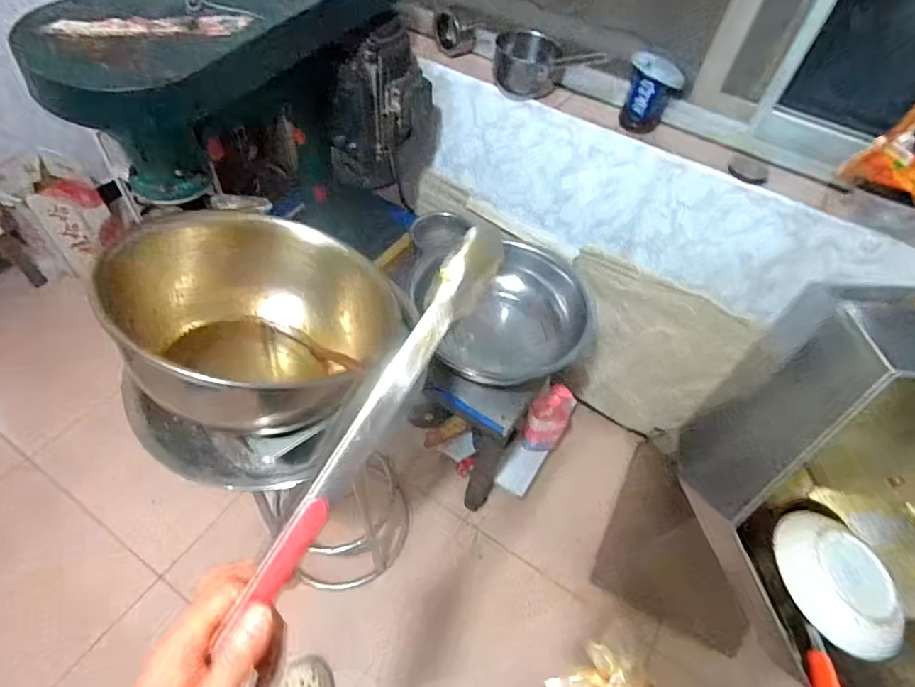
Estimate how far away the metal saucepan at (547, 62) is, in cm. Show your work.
Edges: (505, 31), (605, 63)
Physical size ≈ 25.0 cm
Size in pixels = sqrt((605 - 505)^2 + (63 - 31)^2) = 105 px
Focal length ≈ 520 px
Distance from the camera = focal length * physical size / size in pixels = 520 * 25.0 / 105 = 123.8 cm
